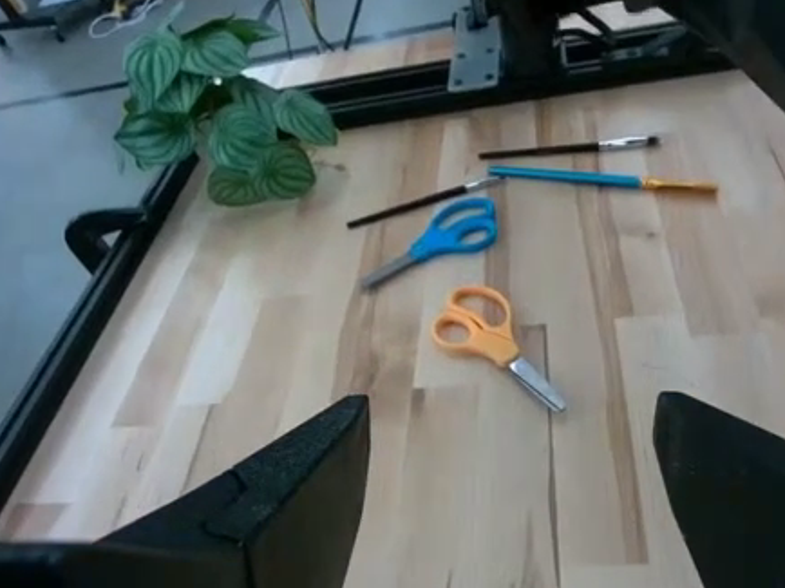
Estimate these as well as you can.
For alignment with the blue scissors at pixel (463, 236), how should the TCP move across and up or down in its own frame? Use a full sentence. To center the blue scissors at pixel (463, 236) on the tool axis, the gripper moves 8 millimetres to the left and 43 millimetres down.
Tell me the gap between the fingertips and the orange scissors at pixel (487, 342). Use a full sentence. The orange scissors at pixel (487, 342) lie roughly 270 millimetres from the fingertips.
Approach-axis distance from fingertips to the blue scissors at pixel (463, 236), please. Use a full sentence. Projected onto the approach axis, the distance from the fingertips to the blue scissors at pixel (463, 236) comes to 356 millimetres.
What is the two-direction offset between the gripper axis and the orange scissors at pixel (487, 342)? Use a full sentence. The sideways and vertical offset from the gripper's axis to the orange scissors at pixel (487, 342) is 7 millimetres to the right and 91 millimetres down.
